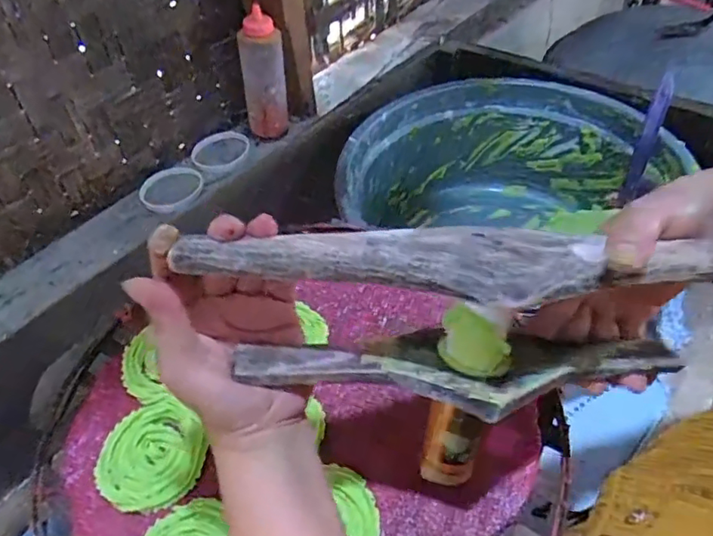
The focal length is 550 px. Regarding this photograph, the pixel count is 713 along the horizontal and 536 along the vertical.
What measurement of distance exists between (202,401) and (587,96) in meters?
0.676

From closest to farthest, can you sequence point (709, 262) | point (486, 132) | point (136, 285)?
point (136, 285), point (709, 262), point (486, 132)

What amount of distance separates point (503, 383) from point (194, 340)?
0.168 meters

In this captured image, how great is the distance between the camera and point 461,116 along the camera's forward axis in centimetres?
80.8

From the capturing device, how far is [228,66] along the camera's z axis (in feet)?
2.650

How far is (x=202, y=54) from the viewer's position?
0.770 metres

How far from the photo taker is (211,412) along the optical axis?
11.26 inches

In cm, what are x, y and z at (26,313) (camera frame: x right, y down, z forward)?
(-38.1, 5.2, 63.4)

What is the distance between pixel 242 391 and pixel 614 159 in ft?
2.141

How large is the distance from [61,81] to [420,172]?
498mm

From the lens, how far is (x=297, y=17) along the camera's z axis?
772 mm

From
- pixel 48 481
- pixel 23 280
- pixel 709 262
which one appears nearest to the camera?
pixel 709 262

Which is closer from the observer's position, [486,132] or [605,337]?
[605,337]

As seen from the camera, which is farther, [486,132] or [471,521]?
[486,132]

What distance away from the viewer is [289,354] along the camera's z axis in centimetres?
31.0

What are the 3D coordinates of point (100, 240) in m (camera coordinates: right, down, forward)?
(-0.342, -0.037, 0.730)

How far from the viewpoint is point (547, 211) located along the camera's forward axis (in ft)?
2.778

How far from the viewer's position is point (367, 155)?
0.730m

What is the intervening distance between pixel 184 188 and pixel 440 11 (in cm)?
67.1

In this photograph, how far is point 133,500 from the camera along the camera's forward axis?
15.15 inches

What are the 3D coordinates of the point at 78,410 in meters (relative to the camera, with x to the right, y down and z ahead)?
(-0.222, 0.114, 0.441)

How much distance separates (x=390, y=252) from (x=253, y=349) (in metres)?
0.096

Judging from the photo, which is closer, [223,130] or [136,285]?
[136,285]
